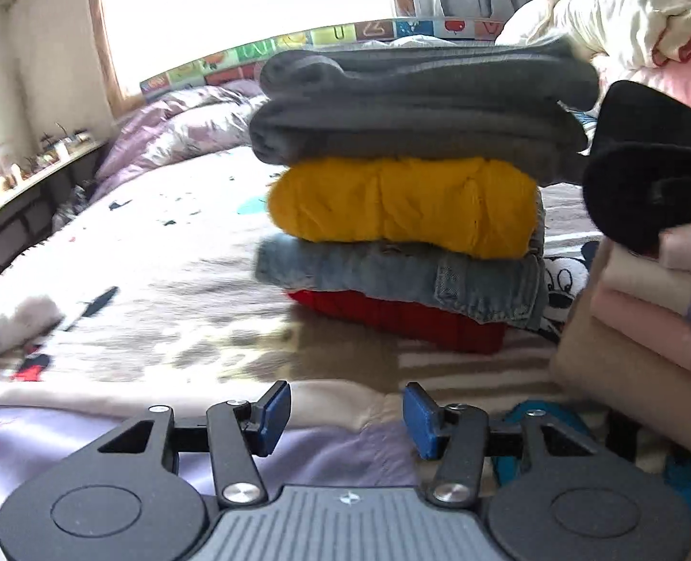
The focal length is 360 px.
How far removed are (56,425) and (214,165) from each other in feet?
2.817

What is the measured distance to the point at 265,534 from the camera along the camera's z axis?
0.143ft

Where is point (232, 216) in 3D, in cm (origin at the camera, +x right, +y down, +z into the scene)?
(-17.4, -10.1, 52.9)

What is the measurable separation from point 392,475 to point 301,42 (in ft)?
5.189

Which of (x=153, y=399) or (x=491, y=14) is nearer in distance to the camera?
(x=153, y=399)

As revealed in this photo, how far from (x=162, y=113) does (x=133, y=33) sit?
0.632 metres

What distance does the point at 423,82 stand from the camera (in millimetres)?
185

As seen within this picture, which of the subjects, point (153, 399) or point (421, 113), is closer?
point (421, 113)

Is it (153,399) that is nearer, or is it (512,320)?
(512,320)

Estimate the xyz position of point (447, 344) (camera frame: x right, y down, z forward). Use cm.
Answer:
(7.0, 4.4, 23.6)

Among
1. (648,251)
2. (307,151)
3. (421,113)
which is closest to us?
(648,251)

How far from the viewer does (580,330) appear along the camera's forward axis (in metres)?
0.163

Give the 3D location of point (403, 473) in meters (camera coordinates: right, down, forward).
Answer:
(0.030, 0.100, 0.164)

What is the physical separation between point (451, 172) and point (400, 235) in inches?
1.92

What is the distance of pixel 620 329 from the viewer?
5.57 inches

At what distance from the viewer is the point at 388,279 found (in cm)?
22.2

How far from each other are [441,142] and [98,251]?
632 mm

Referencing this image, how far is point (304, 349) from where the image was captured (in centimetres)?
26.4

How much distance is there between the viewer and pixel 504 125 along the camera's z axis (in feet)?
0.581

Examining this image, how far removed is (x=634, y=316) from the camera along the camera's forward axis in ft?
0.438

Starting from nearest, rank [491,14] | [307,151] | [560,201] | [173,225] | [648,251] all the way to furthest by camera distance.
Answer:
[648,251], [307,151], [560,201], [173,225], [491,14]

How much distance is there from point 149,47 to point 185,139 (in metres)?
0.758

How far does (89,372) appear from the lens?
27.2cm
